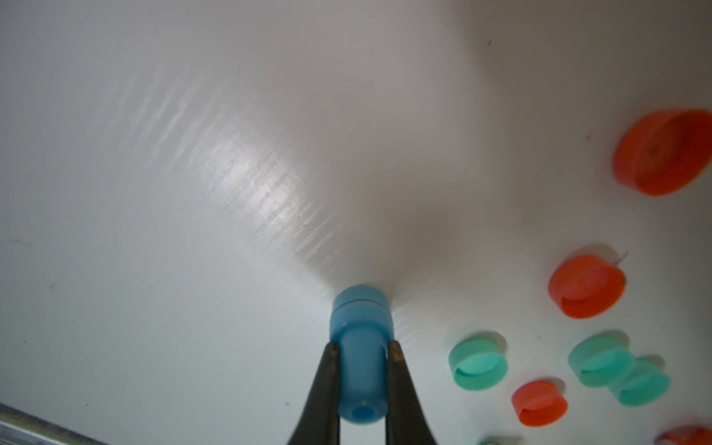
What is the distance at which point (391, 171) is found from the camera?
85 mm

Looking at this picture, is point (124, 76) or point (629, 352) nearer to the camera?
point (124, 76)

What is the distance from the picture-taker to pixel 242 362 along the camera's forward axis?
0.388 feet

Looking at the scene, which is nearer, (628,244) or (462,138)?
(462,138)

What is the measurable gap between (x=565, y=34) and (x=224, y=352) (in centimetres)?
16.8

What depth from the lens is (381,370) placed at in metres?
0.078

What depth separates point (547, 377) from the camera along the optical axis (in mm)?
134

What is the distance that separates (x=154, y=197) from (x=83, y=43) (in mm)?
41

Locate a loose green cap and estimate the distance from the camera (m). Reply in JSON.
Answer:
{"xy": [477, 366], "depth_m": 0.126}

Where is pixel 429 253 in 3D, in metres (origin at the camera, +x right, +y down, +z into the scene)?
(0.027, 0.013, 0.099)

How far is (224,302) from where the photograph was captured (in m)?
0.103

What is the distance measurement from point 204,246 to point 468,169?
0.326ft

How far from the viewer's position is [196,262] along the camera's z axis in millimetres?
95

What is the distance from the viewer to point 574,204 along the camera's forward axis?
0.308 ft

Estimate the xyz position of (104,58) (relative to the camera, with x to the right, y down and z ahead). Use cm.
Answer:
(-7.1, -4.1, 6.8)

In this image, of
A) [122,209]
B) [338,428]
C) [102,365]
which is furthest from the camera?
[102,365]

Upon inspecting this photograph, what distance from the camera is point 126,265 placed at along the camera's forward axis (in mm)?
94

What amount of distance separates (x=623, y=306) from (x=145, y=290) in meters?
0.210
